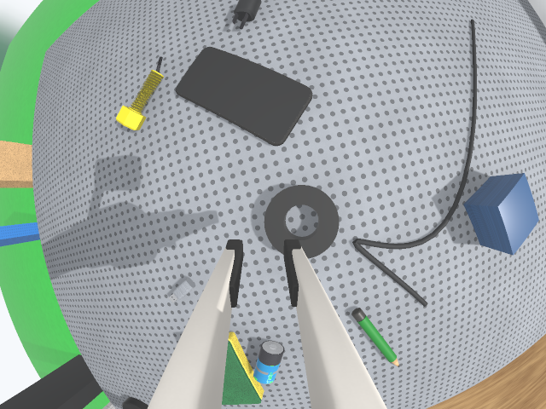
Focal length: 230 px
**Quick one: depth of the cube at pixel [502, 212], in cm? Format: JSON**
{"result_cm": 13.9}

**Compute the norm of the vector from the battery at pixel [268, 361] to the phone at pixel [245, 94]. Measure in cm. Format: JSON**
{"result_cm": 28.1}

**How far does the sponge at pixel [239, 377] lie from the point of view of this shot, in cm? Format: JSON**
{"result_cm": 21.5}

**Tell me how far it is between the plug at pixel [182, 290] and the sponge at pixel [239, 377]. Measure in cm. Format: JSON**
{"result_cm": 12.2}

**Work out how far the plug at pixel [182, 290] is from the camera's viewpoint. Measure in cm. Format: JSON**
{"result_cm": 23.5}

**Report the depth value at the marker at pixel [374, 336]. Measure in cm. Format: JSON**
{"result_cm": 20.5}

